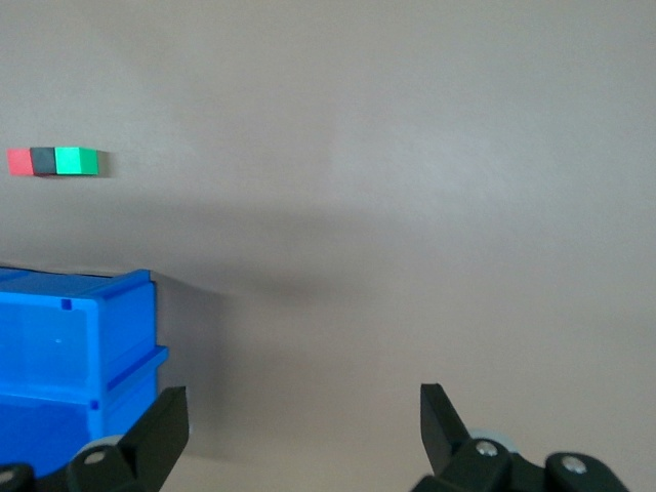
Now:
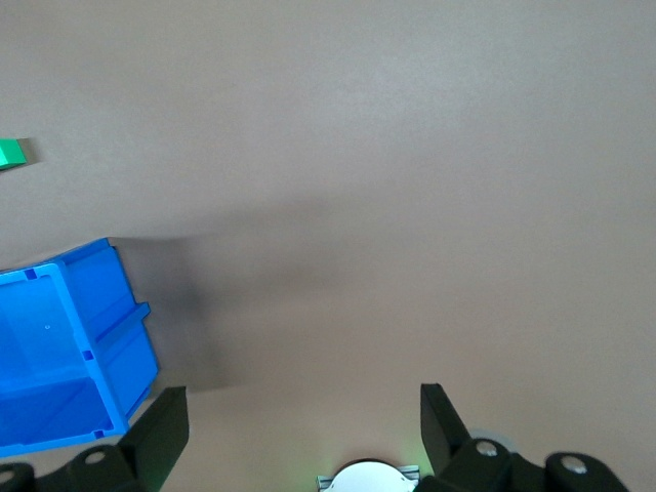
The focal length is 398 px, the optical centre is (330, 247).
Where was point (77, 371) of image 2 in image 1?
[73, 396]
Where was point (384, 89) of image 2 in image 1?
[483, 211]
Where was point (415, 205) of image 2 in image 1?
[480, 336]
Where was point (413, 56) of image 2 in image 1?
[523, 188]
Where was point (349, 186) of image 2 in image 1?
[415, 296]
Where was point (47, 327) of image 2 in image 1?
[59, 342]
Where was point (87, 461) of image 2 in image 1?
on the gripper
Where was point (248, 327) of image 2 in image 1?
[263, 405]
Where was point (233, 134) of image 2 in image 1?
[312, 210]
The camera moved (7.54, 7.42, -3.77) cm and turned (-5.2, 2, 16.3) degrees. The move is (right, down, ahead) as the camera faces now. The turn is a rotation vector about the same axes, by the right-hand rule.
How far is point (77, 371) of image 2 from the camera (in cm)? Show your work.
Match in image 1: (73, 396)
Lens distortion: small
Corrected for the turn = (73, 396) rotated by (5.2, -2, -16.3) degrees = (110, 425)
Disparity in y = 425 − 371 = 54 px
Pixels from centre = 425 − 247 = 178 px
Depth = (focal length × move down − pixels from centre × move ahead) ÷ disparity = (398 × 7.42 − 178 × (-3.77)) ÷ 54 = (2953.16 − (-671.06)) ÷ 54 = 3624.22 ÷ 54 = 67.1 cm
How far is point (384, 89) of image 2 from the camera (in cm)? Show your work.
Match in image 1: (483, 211)
Lens distortion: small
Corrected for the turn = (483, 211) rotated by (5.2, -2, -16.3) degrees = (449, 135)
Disparity in x = 449 − 384 = 65 px
Pixels from centre = 449 − 330 = 119 px
Depth = (focal length × move right − pixels from centre × move ahead) ÷ disparity = (398 × 7.54 − 119 × (-3.77)) ÷ 65 = (3000.92 − (-448.63)) ÷ 65 = 3449.55 ÷ 65 = 53.1 cm
